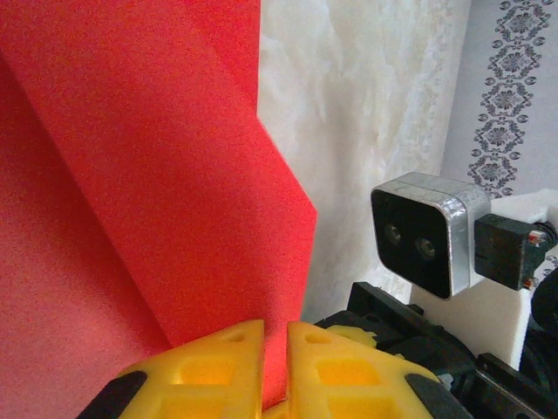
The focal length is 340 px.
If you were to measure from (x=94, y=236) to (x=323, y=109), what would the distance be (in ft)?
0.366

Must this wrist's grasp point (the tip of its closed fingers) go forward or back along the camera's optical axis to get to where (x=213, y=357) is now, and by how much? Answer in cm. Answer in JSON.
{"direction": "back", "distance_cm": 2.3}

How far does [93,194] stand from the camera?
0.066 metres

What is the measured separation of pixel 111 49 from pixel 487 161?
64.2 centimetres

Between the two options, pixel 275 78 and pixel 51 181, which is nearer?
pixel 51 181

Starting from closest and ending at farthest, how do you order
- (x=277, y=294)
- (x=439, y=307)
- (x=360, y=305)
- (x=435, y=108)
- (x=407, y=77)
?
(x=277, y=294), (x=439, y=307), (x=360, y=305), (x=407, y=77), (x=435, y=108)

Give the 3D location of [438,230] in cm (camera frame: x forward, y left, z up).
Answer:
(12.2, -5.9, -0.7)

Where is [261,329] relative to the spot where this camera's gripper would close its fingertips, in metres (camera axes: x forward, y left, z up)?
(-0.010, 0.004, 0.006)

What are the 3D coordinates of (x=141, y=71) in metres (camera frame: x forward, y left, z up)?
(0.064, 0.025, 0.026)

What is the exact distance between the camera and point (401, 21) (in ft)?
0.748

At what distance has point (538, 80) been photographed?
20.94 inches

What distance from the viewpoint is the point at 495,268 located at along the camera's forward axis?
0.120m

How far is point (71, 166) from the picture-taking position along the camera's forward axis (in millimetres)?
63

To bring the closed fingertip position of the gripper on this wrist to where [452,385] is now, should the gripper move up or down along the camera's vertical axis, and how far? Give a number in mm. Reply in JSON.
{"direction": "down", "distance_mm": 29}

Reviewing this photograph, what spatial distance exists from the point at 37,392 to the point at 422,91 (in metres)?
0.352

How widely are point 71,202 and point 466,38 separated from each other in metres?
0.700

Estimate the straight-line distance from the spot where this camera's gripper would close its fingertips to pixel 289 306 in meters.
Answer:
0.013

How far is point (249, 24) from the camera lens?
88 millimetres

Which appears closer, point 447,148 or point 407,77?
point 407,77

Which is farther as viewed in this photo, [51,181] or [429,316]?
[429,316]

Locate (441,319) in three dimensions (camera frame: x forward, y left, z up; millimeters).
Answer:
(157, -78, -50)

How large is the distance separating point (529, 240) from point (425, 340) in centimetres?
5.5

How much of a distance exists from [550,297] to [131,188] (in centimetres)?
20.0

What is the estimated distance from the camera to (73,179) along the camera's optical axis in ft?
0.211

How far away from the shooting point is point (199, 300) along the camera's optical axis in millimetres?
88

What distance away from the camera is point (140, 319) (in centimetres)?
8.4

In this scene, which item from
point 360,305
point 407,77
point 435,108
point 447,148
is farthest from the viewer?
point 447,148
